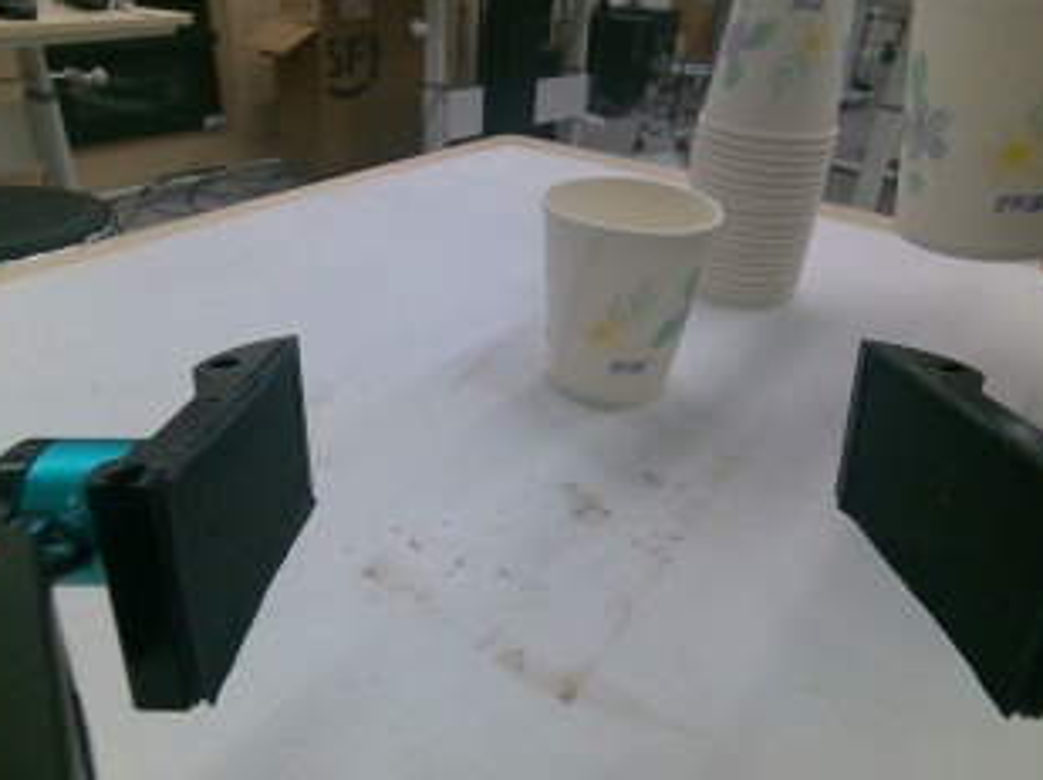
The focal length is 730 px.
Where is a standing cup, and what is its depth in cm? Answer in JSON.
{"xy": [629, 288], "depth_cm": 27.5}
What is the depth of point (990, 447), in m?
0.075
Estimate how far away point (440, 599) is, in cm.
21.3
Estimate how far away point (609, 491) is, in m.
0.260
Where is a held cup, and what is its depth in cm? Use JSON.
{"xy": [1027, 106], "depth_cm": 20.5}
